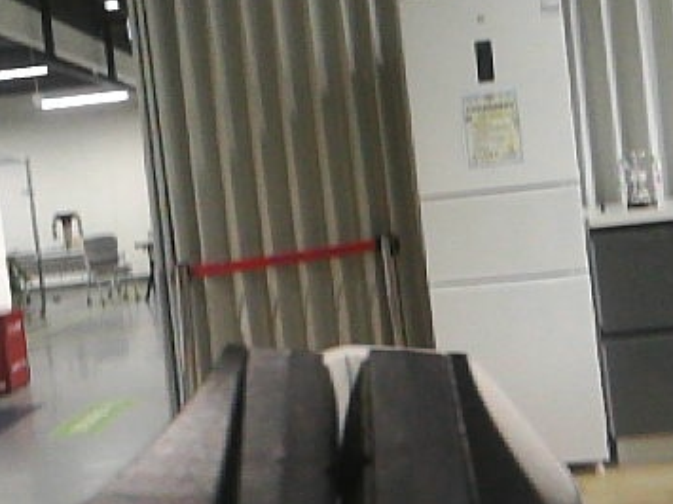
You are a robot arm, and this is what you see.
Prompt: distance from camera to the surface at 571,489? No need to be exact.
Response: Estimated at 112 centimetres.

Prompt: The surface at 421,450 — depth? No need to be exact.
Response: Estimated at 9 centimetres.

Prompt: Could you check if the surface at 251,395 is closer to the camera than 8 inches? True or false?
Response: True.

